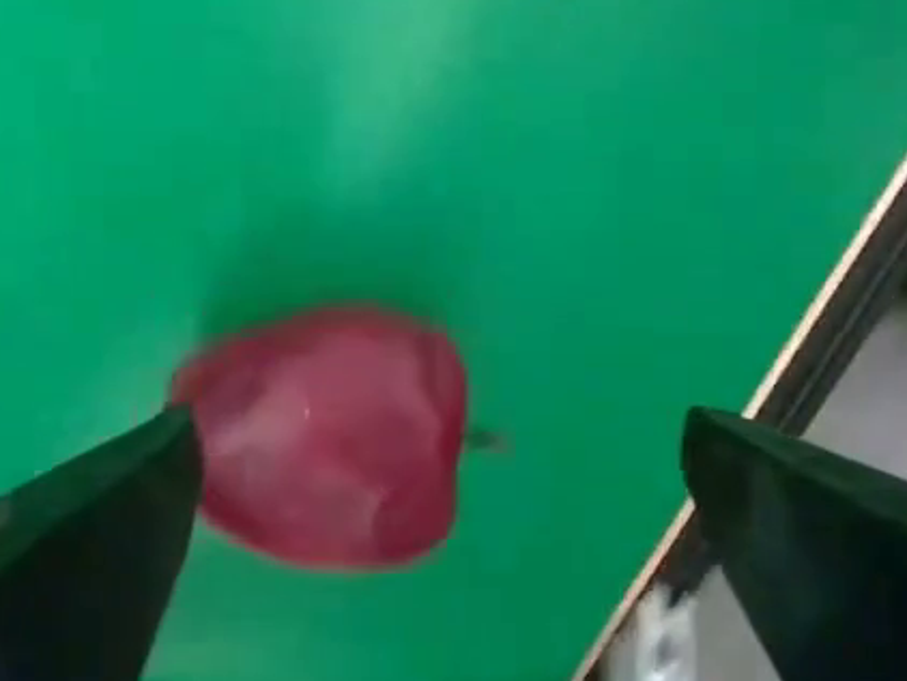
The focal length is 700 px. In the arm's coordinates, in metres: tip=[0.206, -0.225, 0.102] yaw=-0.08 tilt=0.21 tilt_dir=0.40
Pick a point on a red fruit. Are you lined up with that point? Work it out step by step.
Red fruit: at (325, 437)
Where the gripper would land: (400, 362)
Offset right in the image ≈ -0.016 m
Offset up in the image ≈ -0.011 m
Image right, in the arm's axes = (cos(yaw), sin(yaw)) = (cos(-0.08), sin(-0.08)) = (0.997, -0.080)
Image up, in the arm's axes = (-sin(yaw), cos(yaw)) = (0.080, 0.997)
Move = offset right · image right + offset up · image up = -0.016 · (0.997, -0.080) + (-0.011) · (0.080, 0.997) = (-0.017, -0.010) m
Target = tip + move = (0.206, -0.225) + (-0.017, -0.010) = (0.189, -0.235) m
Distance to move = √((-0.017)² + (-0.010)²) = 0.01972 m
Lined up (within 0.02 m)? 0.01972 < 0.02, so yes
